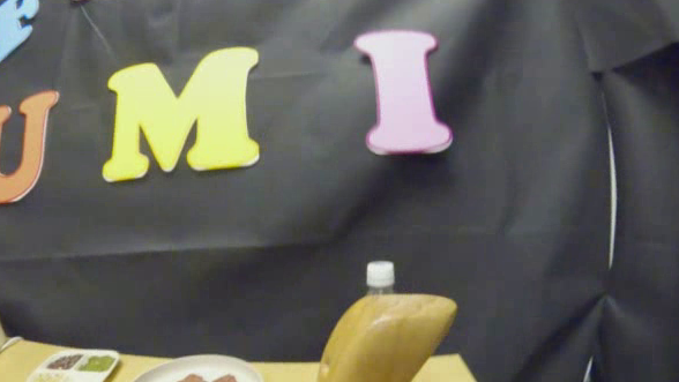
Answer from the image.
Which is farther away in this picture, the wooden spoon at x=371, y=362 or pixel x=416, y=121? Pixel x=416, y=121.
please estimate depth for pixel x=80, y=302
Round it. 69 cm.
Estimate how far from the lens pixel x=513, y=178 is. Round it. 73 cm.
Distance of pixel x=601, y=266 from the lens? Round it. 68 cm.
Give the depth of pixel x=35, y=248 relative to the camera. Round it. 68 cm.
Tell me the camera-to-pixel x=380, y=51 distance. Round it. 78 cm.
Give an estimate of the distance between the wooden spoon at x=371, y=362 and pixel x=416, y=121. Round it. 71 cm.
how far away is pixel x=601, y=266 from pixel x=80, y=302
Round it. 122 cm.
